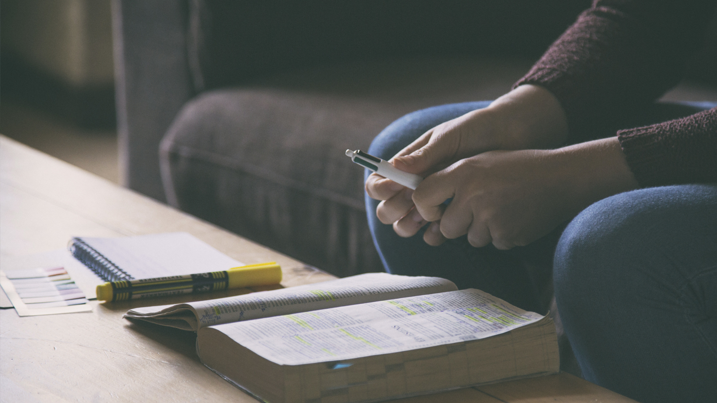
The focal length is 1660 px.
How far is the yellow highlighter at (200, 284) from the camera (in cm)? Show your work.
Edges: (95, 292), (282, 272)
True size ≈ 14.5 cm
Size in the image = √((282 - 95)² + (292 - 272)²) = 188 px
Distance = focal length · true size / size in the image = 1660 · 14.5 / 188 = 128.0 cm
